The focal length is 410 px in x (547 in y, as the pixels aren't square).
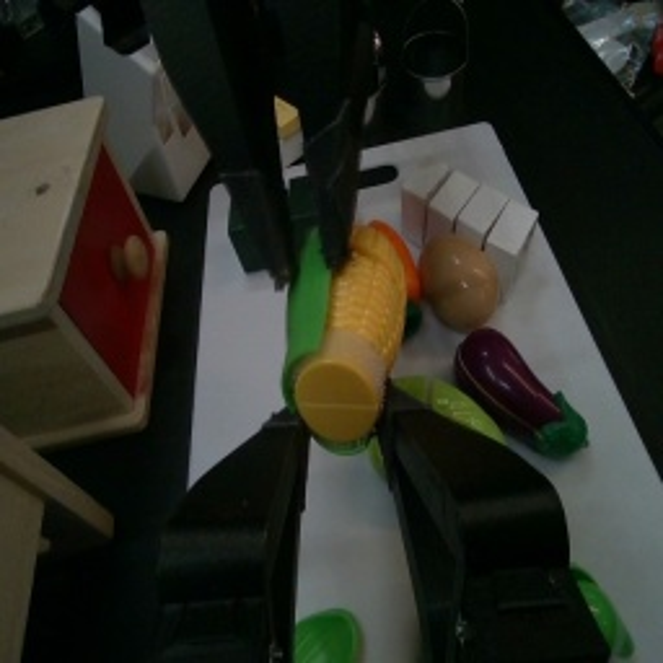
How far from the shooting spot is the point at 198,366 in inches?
12.02

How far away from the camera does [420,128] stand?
0.395 metres

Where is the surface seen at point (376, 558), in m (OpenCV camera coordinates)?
(0.025, 0.096, 0.231)

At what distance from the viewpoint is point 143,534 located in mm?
255

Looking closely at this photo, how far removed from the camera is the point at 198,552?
0.229 ft

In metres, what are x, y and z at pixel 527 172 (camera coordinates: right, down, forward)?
(0.169, -0.106, 0.350)

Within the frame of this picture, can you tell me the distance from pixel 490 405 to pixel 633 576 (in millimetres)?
95

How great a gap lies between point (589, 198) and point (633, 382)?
0.425 feet

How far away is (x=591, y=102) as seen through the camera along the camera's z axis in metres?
0.380

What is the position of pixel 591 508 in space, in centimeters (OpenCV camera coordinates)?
(14.6, 7.4, 22.6)

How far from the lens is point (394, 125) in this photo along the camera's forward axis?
0.402 meters

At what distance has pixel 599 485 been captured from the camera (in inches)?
9.08

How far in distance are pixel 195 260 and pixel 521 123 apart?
316 millimetres

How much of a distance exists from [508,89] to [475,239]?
0.202m

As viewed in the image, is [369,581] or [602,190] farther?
[602,190]

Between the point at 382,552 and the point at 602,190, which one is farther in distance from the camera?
the point at 602,190

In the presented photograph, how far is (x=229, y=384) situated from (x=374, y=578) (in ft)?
0.464

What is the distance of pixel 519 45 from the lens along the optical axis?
17.18 inches

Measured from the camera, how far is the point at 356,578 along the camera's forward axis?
227mm

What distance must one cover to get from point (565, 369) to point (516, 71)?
27.1cm
